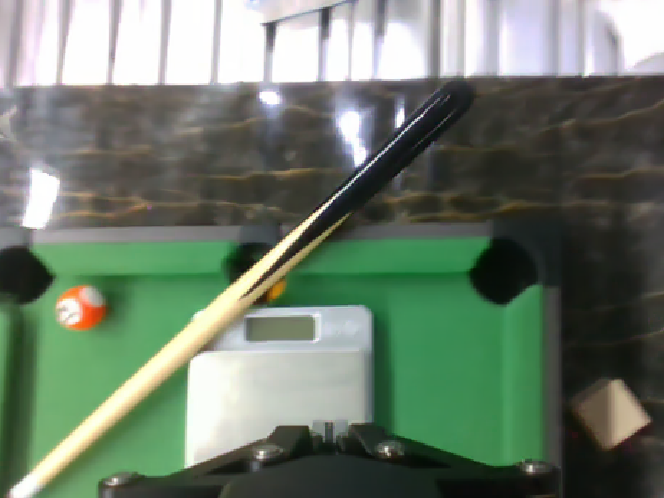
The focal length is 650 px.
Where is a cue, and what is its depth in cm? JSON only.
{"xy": [440, 112], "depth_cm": 35.1}
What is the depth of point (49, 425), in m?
0.391
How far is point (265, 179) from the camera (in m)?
0.455
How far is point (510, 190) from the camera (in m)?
0.434
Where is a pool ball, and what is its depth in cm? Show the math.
Location: (82, 302)
Endpoints: (81, 285), (81, 328)
Span in pixels = 328 − 285 = 43 px
Actual span ≈ 2.5 cm
Distance from the camera = focal length × actual span / span in pixels = 650 × 2.5 / 43 = 37.8 cm
